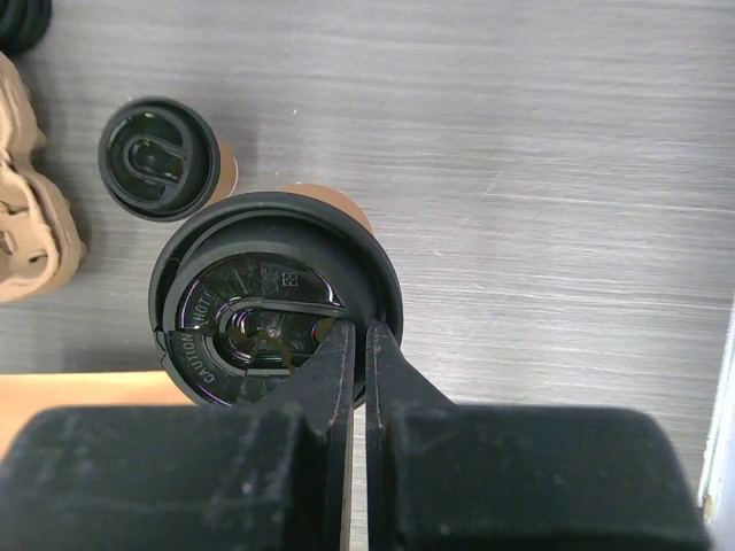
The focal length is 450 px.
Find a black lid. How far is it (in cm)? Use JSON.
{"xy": [159, 149], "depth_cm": 31.7}
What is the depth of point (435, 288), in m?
0.425
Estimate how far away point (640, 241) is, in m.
0.413
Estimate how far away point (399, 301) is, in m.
0.151
